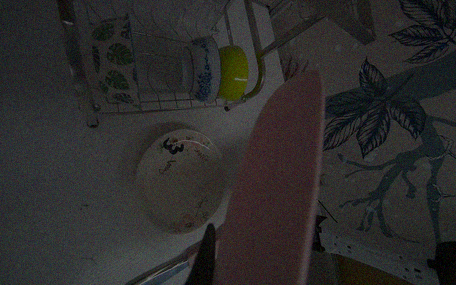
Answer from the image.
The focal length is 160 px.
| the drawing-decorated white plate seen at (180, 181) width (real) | 7.7 in |
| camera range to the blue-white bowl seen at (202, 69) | 10.5 in |
